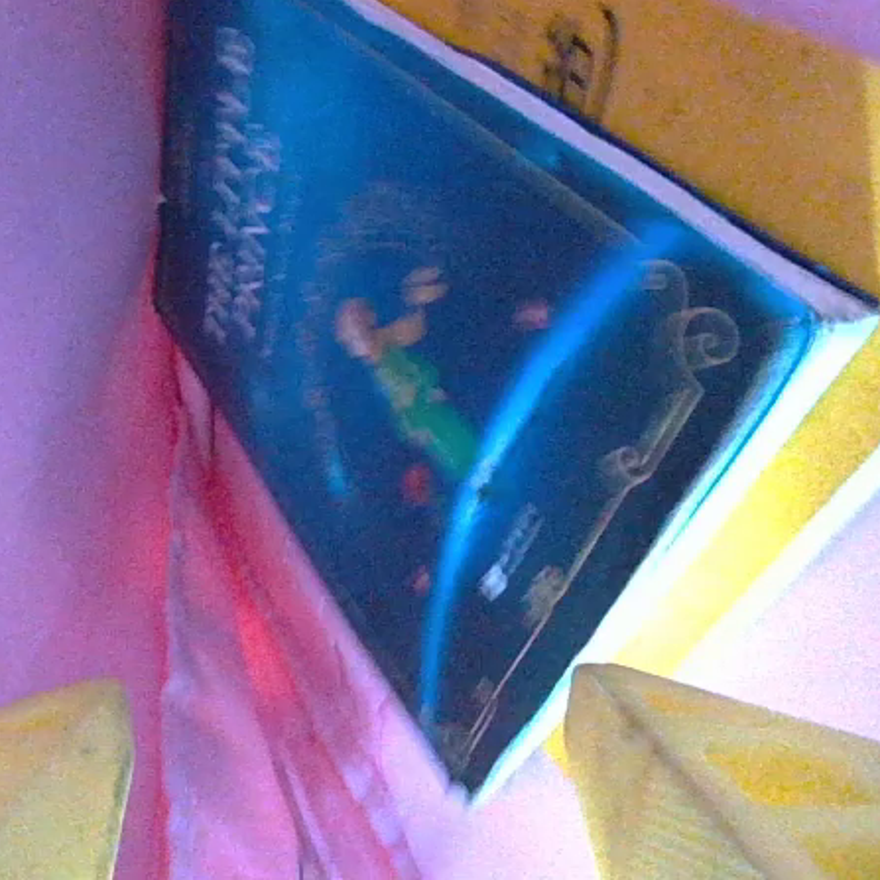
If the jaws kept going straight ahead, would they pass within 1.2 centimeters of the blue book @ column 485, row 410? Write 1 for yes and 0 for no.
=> 0
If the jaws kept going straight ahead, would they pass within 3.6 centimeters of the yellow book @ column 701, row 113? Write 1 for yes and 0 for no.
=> 0
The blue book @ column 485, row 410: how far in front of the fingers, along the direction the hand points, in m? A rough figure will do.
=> about 0.06 meters
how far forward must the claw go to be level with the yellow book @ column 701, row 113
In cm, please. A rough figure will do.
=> about 5 centimeters
